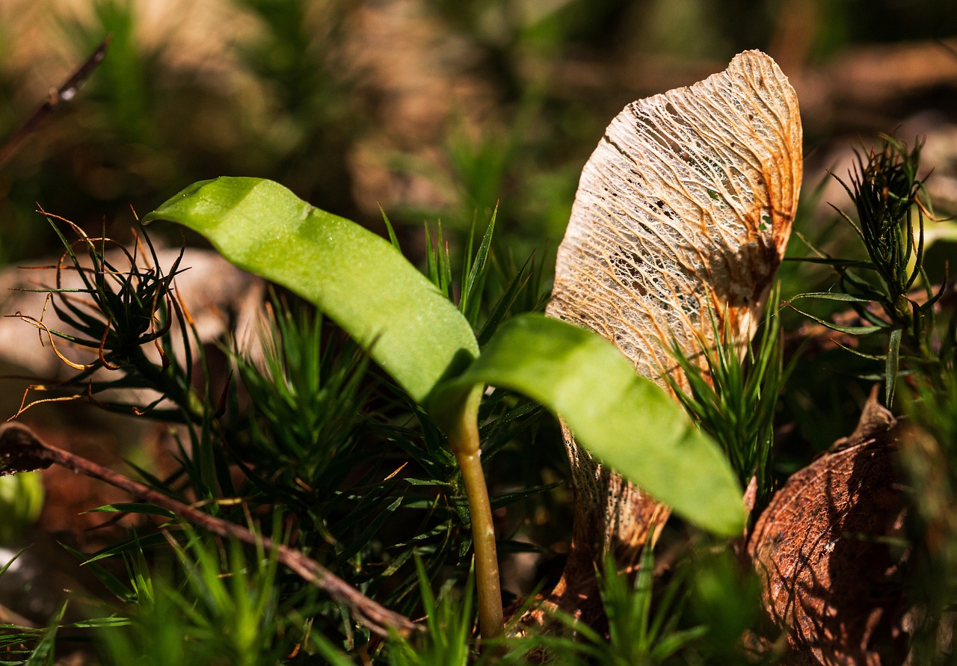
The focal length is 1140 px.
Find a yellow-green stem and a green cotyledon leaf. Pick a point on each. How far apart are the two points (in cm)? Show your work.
Yellow-green stem: pixel (479, 526), depth: about 7.4 cm
Green cotyledon leaf: pixel (333, 273), depth: about 7.2 cm
Offset in the image plane: about 1.9 cm
Depth offset = 7.4 - 7.2 = 0.2 cm
Distance = sqrt(offset in the image plane^2 + depth offset^2) = sqrt(1.9^2 + 0.2^2) = 1.9 cm
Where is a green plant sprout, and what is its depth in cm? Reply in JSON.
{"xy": [460, 365], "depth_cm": 7.2}
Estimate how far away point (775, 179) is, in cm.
8.1
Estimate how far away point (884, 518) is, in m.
0.083
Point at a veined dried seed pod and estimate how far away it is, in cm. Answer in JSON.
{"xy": [677, 250], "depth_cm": 8.1}
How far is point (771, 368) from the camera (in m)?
0.080
